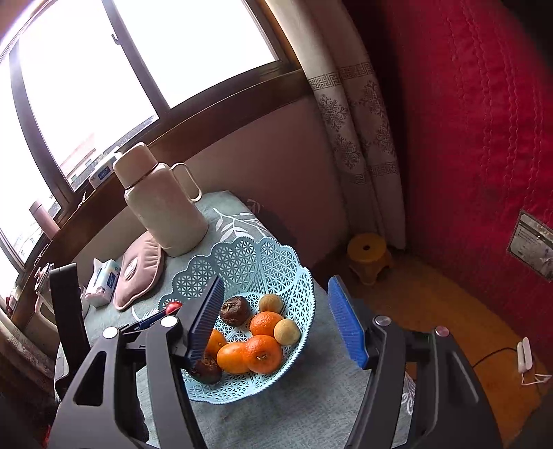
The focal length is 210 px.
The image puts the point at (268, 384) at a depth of 0.136m.
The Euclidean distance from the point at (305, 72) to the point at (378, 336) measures 0.812m.
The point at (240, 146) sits 0.674m from the camera.
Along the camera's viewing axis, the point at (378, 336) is 0.068m out.
